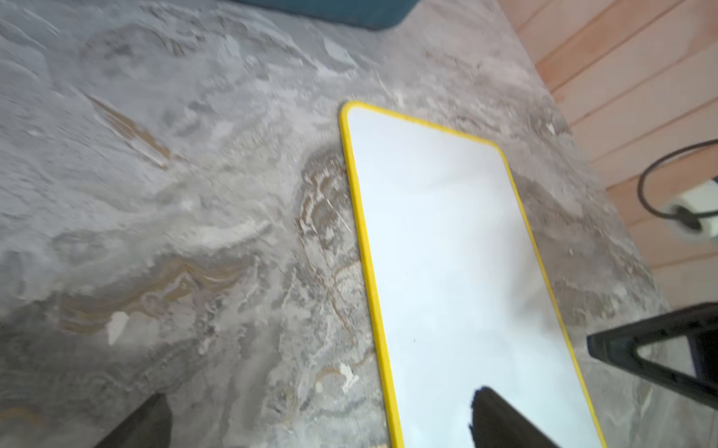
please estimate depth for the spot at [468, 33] 43.4 centimetres, roughly.
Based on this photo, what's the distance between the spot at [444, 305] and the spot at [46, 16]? About 28.9 centimetres.
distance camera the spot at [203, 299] It's roughly 14.2 centimetres from the lens.
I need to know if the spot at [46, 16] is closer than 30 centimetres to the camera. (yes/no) yes
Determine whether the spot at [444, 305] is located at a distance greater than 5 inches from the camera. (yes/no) yes
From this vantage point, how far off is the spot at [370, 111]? 26.3 centimetres, roughly.
